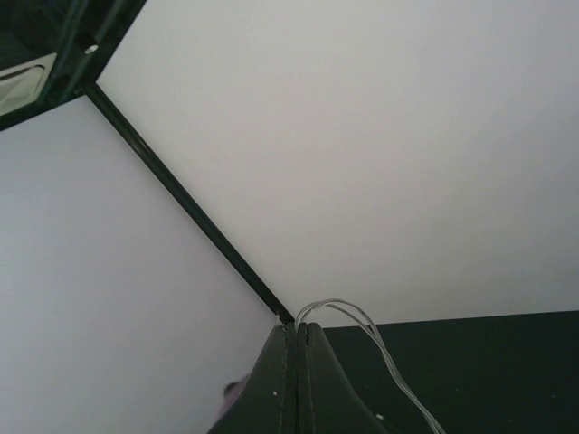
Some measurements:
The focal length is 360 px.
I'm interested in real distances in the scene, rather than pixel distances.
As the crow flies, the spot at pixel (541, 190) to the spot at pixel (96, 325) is 90.1 centimetres.
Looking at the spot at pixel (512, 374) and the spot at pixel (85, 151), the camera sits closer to the spot at pixel (512, 374).
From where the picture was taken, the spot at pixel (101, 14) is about 317.8 centimetres away.
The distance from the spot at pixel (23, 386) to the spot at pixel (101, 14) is 352.5 centimetres.
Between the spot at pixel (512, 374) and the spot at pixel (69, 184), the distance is 99.5 centimetres.
